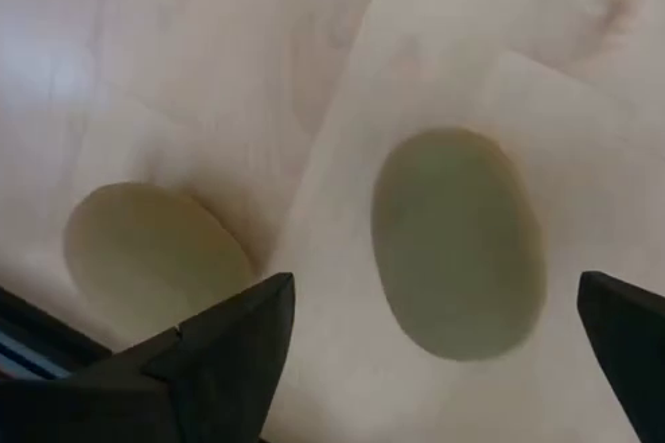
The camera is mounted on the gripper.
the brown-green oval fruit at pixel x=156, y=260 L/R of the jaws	left
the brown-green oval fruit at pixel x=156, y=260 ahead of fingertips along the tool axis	0.049 meters
